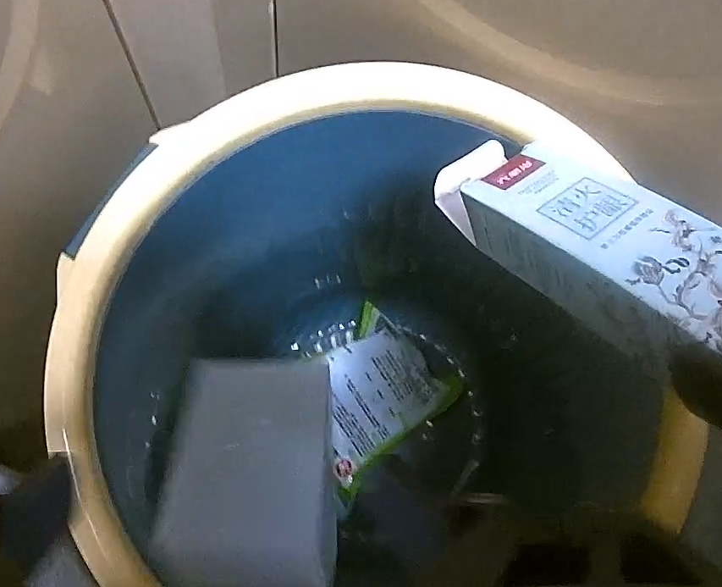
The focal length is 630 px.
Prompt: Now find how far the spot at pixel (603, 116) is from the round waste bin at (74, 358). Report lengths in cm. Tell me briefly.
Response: 27.4 cm or so.

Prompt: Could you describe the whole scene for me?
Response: A round container with a dark blue inside and a cream rim is seen from above, with a green-edged printed packet lying at the bottom. A pale carton with Chinese writing and a floral drawing is held over the rim on the right, its end flap open. A plain grey block-like shape is in the foreground, and the surface behind is brownish grey.

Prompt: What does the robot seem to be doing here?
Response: It seems to be dropping an empty carton into a bin as rubbish.

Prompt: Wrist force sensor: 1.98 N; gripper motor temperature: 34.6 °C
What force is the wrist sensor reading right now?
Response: The wrist force sensor reads 1.98 N.

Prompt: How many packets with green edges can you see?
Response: There is one packet with green edges.

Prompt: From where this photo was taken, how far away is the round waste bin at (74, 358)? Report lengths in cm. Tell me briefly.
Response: About 25.0 cm.

